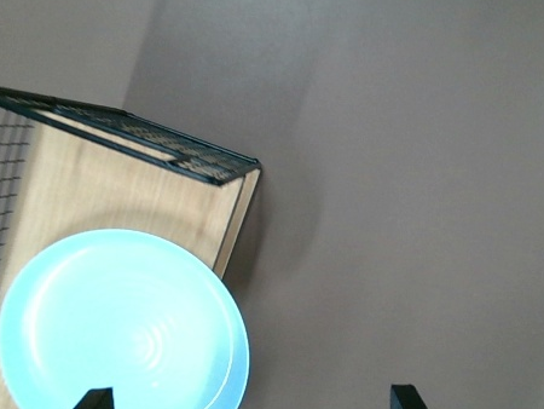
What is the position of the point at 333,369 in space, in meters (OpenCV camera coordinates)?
(0.069, 0.187, 0.521)

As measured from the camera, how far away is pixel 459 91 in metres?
0.469

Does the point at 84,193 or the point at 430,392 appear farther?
the point at 430,392

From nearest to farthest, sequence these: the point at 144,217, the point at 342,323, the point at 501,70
the point at 144,217, the point at 501,70, the point at 342,323

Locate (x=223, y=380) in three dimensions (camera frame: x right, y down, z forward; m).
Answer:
(-0.037, 0.134, 0.351)

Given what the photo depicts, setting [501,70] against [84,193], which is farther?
[501,70]

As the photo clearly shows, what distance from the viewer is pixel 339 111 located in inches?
18.87

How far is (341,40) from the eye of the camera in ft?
1.539

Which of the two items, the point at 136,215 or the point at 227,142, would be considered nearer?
the point at 136,215

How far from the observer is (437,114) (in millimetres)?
474

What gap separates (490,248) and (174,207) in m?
0.341

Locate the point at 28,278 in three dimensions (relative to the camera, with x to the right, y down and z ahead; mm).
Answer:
(-176, 54, 339)

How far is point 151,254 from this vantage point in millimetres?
337

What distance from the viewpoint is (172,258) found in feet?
1.100

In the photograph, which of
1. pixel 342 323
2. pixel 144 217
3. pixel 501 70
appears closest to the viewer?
pixel 144 217

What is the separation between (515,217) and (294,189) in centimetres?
23.5

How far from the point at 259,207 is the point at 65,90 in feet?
0.771

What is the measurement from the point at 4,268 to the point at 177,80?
0.797 feet

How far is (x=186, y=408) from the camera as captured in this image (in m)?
0.359

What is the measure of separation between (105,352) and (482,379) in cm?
40.6

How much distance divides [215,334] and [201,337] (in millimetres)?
11

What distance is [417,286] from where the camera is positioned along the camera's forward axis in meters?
0.500

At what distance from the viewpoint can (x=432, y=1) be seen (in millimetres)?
459
